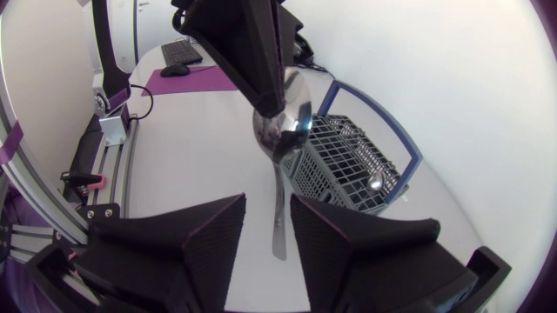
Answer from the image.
1. At which pixel can you see the basket, and how far away, in centimeters?
[349, 161], 30.9 centimetres
2. whether the spoon at pixel [280, 130] is farther from the viewer than point [218, 167]
Return a boolean.
False
